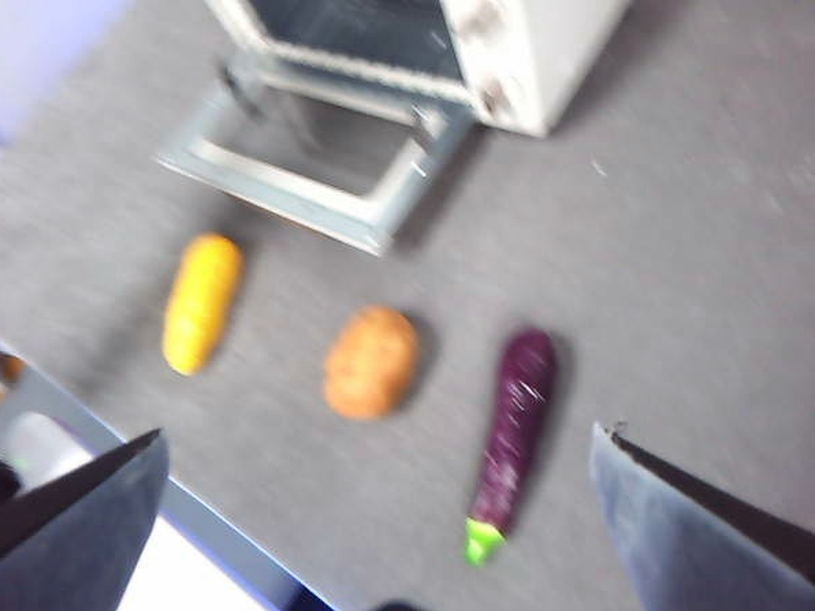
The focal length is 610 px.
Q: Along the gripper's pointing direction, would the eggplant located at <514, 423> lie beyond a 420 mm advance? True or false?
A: false
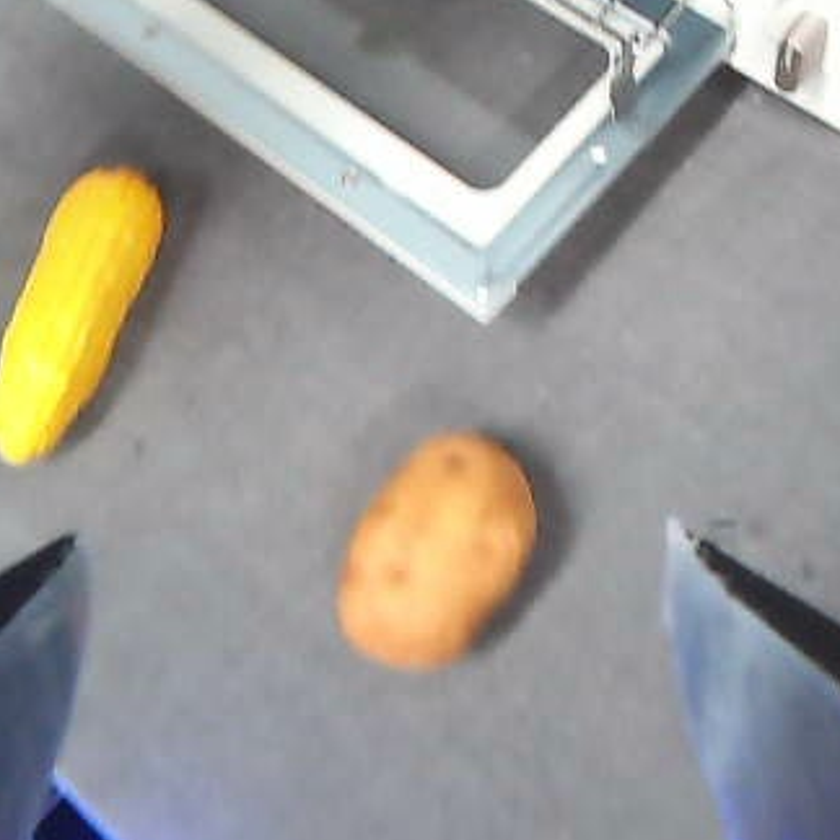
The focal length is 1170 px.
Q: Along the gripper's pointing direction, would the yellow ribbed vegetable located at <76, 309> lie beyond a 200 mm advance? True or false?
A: true
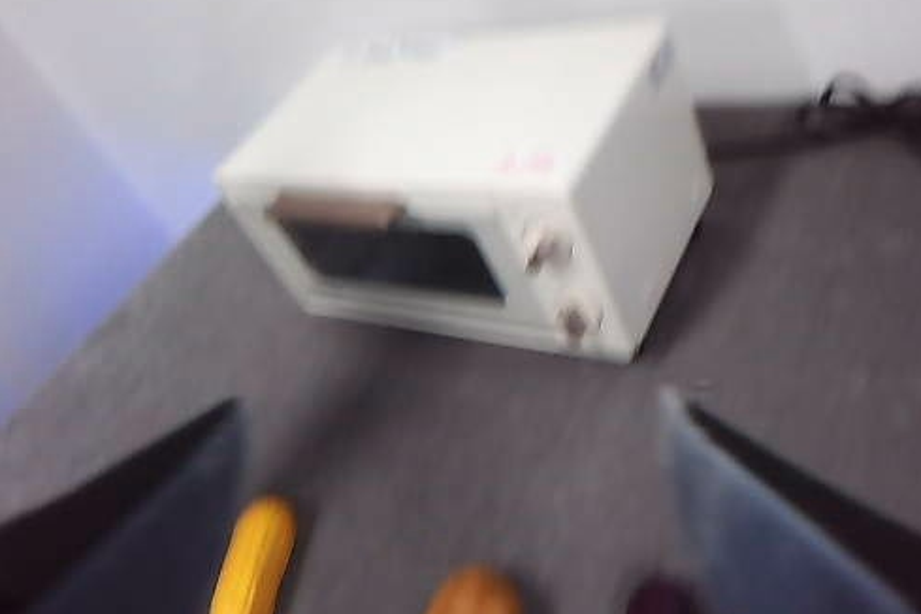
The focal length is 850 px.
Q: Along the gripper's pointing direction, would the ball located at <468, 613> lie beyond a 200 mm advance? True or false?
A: true
